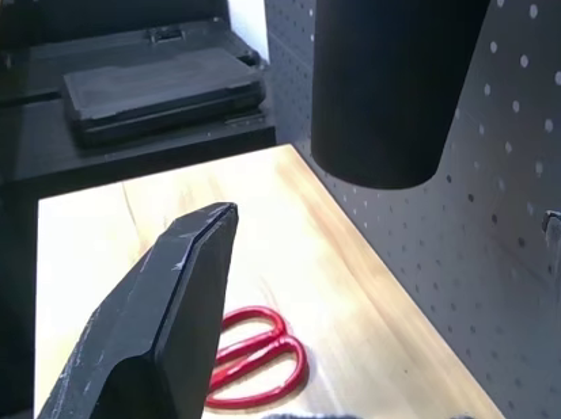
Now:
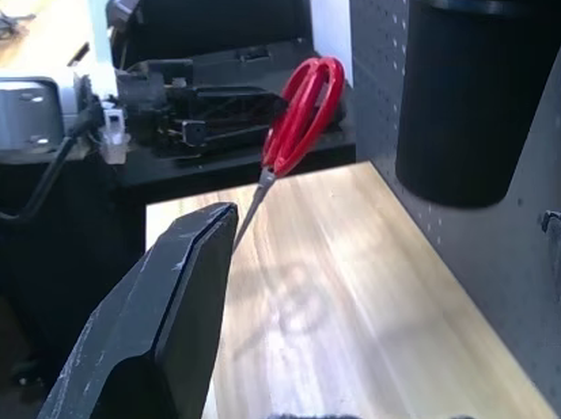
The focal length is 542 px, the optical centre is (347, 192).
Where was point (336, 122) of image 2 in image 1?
[255, 104]
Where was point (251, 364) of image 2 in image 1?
hidden
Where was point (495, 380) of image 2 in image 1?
[429, 369]
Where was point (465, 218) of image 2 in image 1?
[391, 200]
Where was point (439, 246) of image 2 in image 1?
[366, 230]
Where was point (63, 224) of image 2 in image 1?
out of view
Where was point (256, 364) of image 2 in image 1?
hidden
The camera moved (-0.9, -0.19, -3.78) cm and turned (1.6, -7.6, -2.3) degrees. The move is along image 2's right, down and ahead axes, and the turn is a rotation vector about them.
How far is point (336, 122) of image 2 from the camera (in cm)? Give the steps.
In image 1: (255, 104)
Lens distortion: small
Corrected for the turn = (255, 104) rotated by (-1.6, 7.6, 2.3) degrees = (331, 118)
Shift in x = 331 - 336 = -5 px, too small to triangulate
Depth by eye: about 105.7 cm
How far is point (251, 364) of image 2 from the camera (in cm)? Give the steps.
In image 1: hidden, so can't triangulate
Depth by eye: about 44.1 cm
